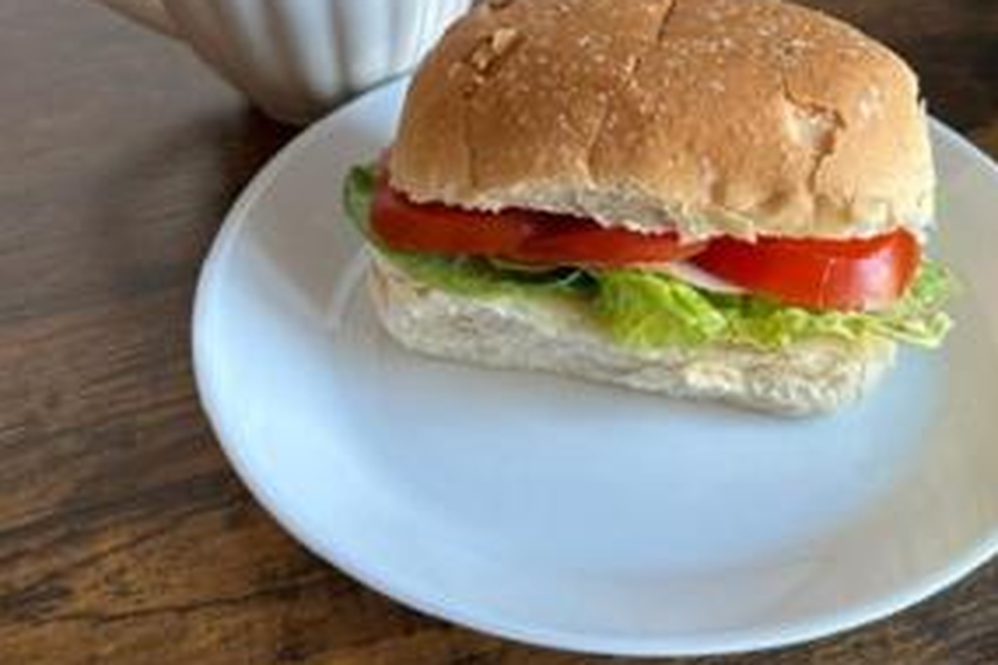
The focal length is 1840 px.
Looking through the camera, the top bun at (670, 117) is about 41.2 cm away.
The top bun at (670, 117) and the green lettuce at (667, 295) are 4.1 cm apart.
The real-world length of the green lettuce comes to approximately 13.2 cm.
